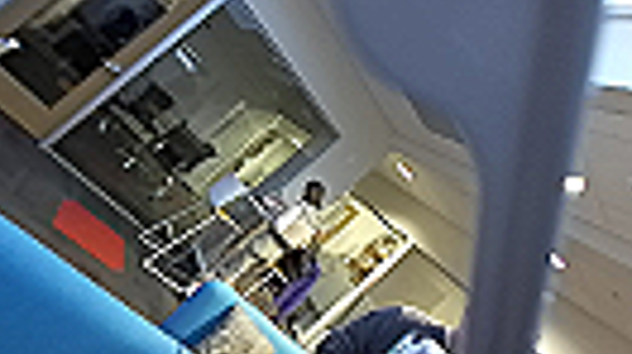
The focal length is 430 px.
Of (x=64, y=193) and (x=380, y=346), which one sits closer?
(x=380, y=346)

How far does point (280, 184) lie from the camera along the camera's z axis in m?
4.99

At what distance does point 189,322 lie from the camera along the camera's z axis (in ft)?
7.28

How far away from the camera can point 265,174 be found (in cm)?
504.2

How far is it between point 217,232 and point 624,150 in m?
3.83

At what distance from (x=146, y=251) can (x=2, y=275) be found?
3.37 metres

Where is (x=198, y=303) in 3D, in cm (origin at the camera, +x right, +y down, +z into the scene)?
(-61.6, 66.9, 223.8)

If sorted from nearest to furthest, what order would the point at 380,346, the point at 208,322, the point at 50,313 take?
the point at 50,313 → the point at 380,346 → the point at 208,322

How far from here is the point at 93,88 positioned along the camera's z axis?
4.05 meters

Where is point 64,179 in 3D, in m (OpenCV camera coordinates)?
(-2.235, 0.023, 3.841)

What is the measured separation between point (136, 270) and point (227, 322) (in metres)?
1.85

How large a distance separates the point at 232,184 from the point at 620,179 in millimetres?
3112

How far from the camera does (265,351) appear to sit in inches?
91.20

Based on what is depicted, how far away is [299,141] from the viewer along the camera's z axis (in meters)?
5.17

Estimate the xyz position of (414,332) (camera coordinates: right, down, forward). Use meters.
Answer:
(0.350, 0.555, 1.501)

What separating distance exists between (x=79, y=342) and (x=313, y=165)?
4.06 metres

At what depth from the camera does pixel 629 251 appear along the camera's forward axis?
2.82 metres

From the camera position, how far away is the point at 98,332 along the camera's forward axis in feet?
3.75

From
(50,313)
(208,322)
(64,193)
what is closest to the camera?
(50,313)

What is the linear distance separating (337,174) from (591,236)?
280.7cm

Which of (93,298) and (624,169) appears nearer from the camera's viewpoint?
(93,298)

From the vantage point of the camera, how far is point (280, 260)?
4405 mm
